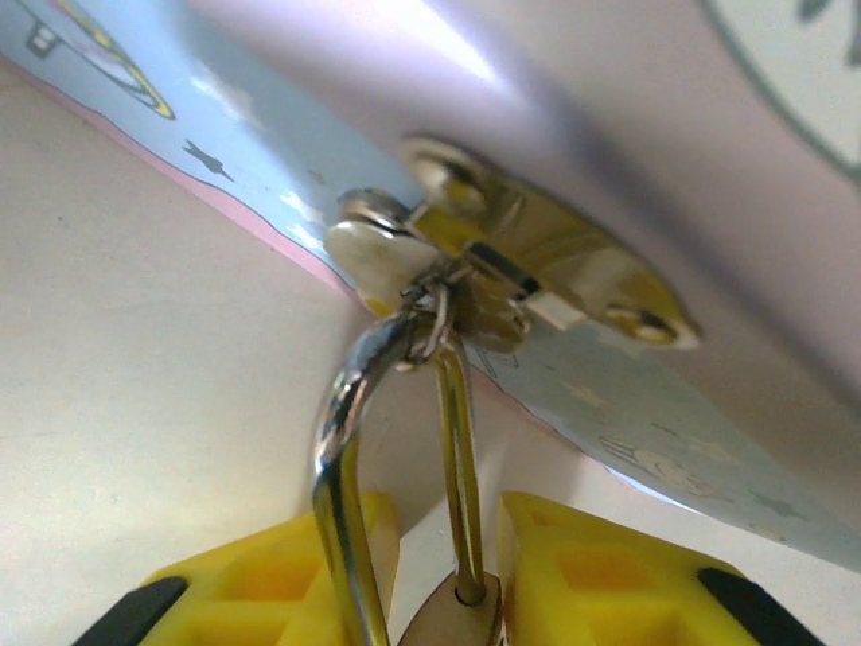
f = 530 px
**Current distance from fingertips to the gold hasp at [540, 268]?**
I'd put it at 6.0 centimeters.

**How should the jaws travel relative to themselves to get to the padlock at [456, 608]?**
It needs 0.2 centimeters to the right, 0.1 centimeters down and 1.7 centimeters back.

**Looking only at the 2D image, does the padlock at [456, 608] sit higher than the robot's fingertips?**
No.

